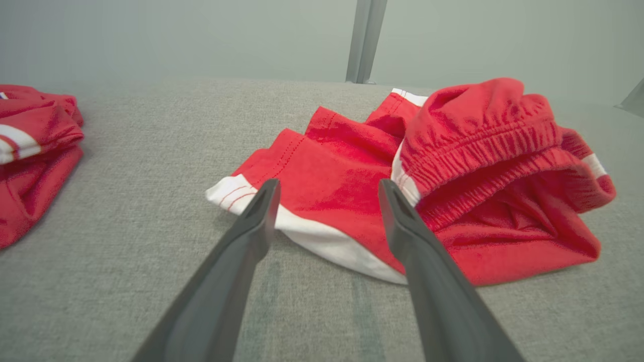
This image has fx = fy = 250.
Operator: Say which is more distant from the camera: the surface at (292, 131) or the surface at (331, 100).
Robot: The surface at (331, 100).
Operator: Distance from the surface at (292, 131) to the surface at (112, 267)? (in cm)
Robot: 13.4 centimeters.
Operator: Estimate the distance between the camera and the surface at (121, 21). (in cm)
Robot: 50.0 centimeters.
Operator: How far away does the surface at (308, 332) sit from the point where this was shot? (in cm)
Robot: 11.9 centimeters.
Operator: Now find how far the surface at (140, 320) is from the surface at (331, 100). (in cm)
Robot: 25.7 centimeters.
